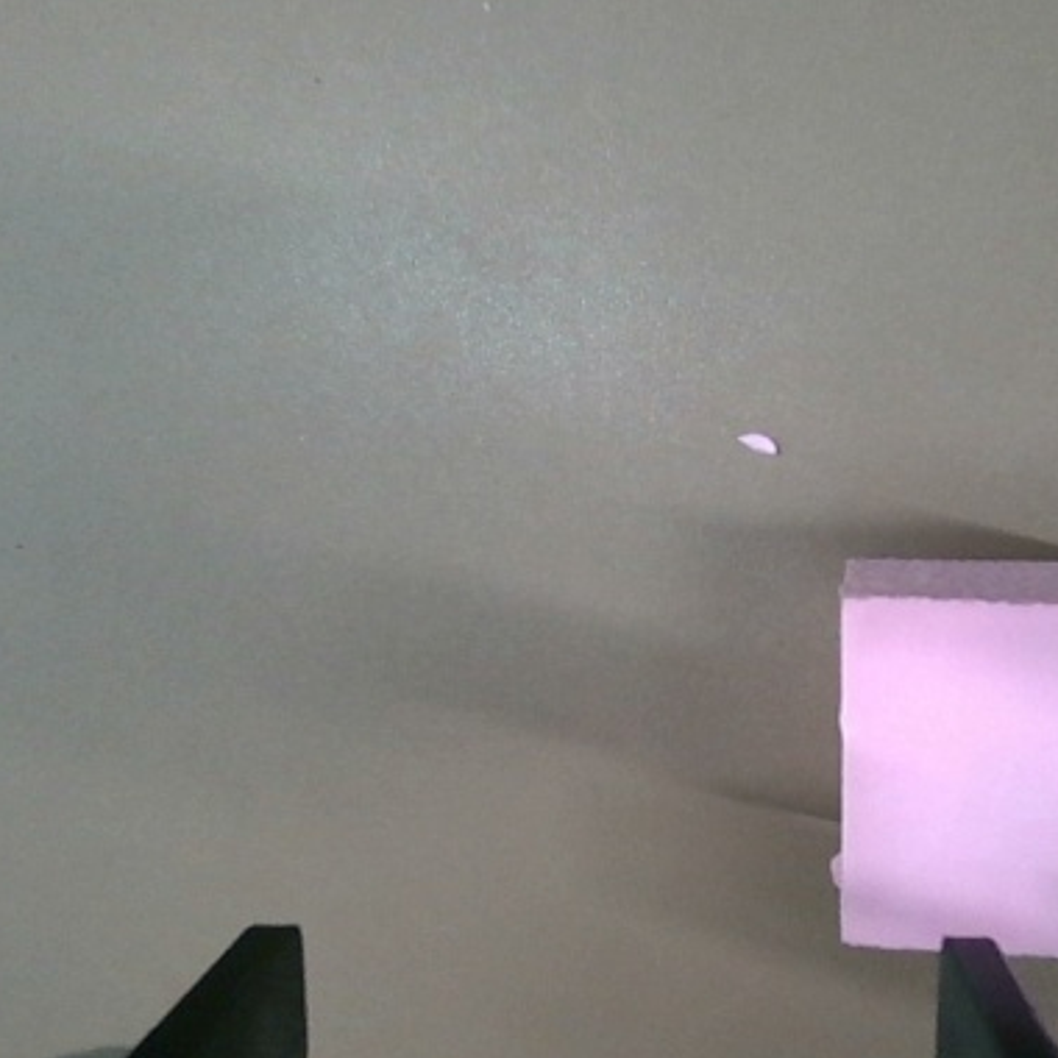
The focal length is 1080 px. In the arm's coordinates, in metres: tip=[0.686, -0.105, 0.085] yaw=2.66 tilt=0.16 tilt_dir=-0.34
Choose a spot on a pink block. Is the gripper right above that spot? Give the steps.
Pink block: pixel (1023, 764)
Where the gripper would land: (709, 805)
Error right in the image ≈ 0.063 m
Error up in the image ≈ 0.029 m
Image right, in the arm's axes = (cos(yaw), sin(yaw)) = (cos(2.66), sin(2.66)) = (-0.886, 0.463)
Image up, in the arm's axes = (-sin(yaw), cos(yaw)) = (-0.463, -0.886)
Move = error right × image right + error up × image up = 0.063 × (-0.886, 0.463) + 0.029 × (-0.463, -0.886) = (-0.069, 0.003) m
Goal = tip + move = (0.686, -0.105) + (-0.069, 0.003) = (0.617, -0.102) m
Distance to move = √((-0.069)² + 0.003²) = 0.069 m
Lined up (within 0.02 m)? 0.069 ≥ 0.02, so no
